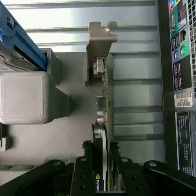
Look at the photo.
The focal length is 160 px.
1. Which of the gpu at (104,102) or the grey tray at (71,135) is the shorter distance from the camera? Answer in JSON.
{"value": "gpu"}
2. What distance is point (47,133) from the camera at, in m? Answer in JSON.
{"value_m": 0.218}
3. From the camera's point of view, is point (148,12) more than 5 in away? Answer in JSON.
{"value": true}
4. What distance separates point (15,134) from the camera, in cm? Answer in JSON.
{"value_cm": 21.5}
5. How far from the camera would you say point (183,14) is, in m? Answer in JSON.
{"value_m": 0.192}
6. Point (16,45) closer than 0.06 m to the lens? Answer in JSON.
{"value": false}
